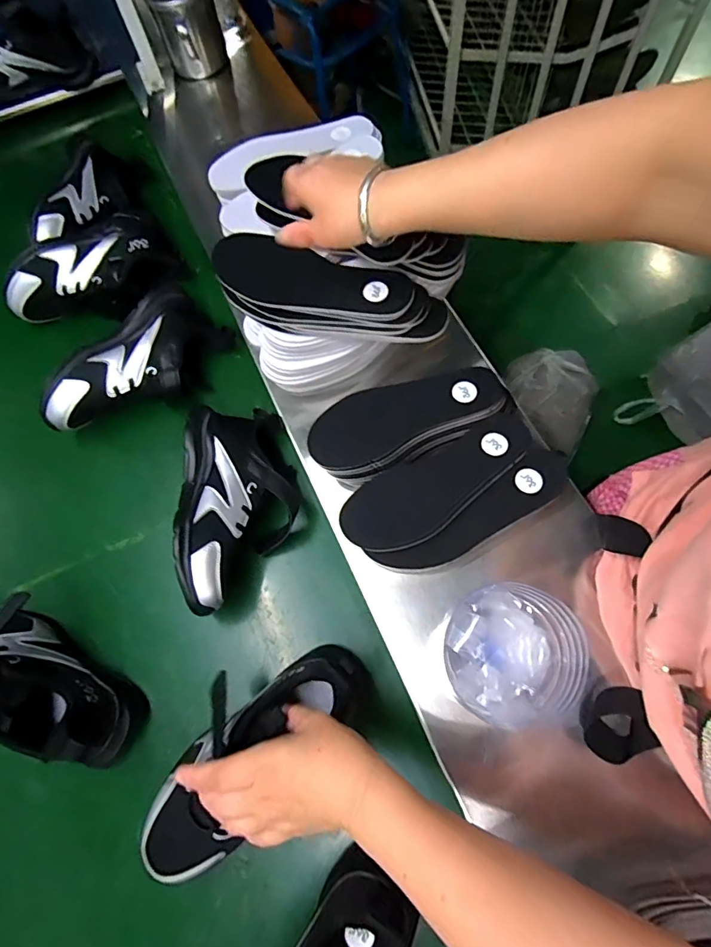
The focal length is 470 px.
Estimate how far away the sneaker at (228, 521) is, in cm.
48.7
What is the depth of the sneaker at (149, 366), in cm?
55.2
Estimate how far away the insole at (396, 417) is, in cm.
46.9
